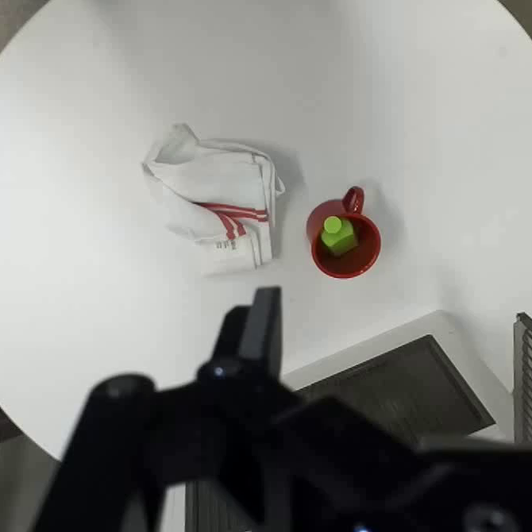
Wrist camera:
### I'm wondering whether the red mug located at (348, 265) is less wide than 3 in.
No.

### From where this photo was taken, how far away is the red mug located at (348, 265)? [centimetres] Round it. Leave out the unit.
83

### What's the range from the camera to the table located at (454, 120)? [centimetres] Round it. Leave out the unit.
77

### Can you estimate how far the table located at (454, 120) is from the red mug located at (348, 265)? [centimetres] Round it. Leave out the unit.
24

